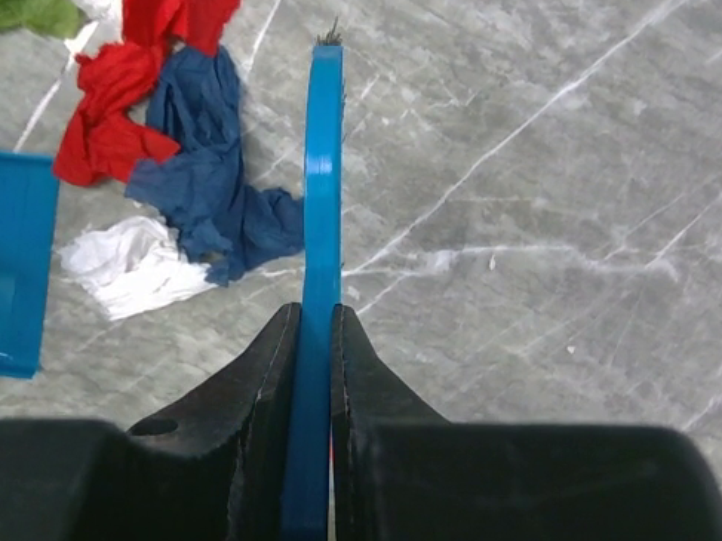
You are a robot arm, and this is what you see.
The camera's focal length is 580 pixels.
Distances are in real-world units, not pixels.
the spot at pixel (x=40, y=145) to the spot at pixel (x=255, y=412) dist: 287 mm
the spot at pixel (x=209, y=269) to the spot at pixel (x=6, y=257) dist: 116 mm
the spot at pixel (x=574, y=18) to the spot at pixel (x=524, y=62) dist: 37 mm
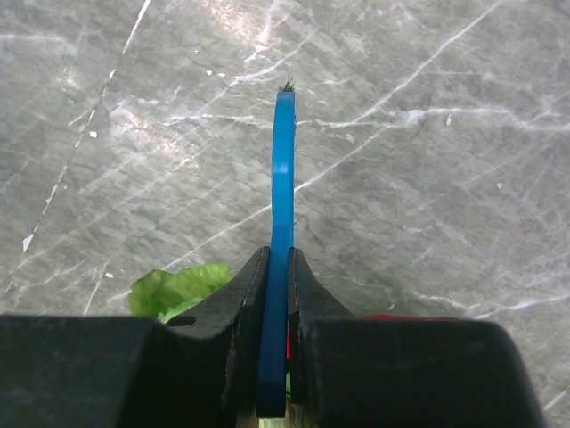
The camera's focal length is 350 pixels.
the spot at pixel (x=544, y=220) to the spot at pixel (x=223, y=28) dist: 332 mm
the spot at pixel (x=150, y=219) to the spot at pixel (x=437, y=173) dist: 271 mm
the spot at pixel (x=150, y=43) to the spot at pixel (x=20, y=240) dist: 239 mm
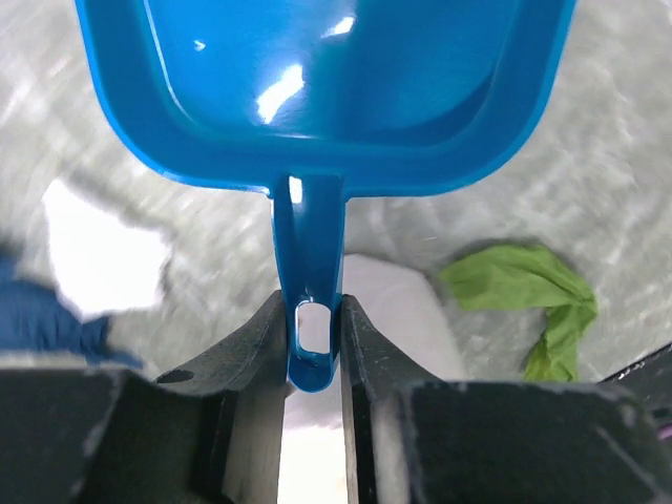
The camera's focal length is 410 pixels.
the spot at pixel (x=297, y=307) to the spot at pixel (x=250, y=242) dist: 123 mm
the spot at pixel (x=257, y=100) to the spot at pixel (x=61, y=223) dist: 169 mm
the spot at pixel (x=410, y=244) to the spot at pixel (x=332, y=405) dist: 114 mm
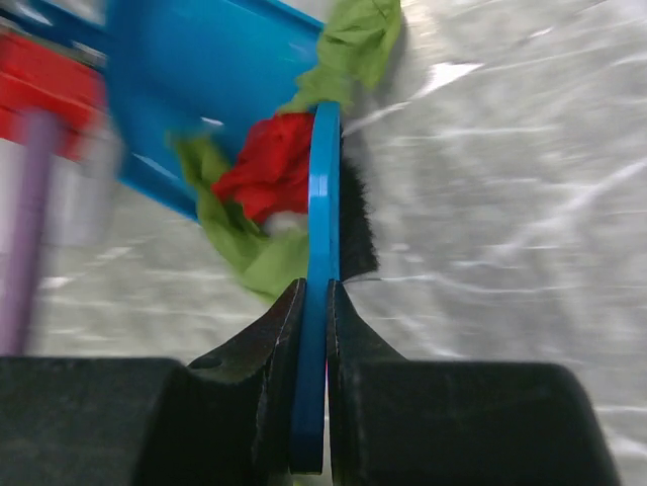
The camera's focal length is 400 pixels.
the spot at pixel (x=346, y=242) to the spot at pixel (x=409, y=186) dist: 48 mm
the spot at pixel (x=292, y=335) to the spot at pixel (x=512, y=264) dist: 156 mm
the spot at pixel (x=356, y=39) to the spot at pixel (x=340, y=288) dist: 117 mm
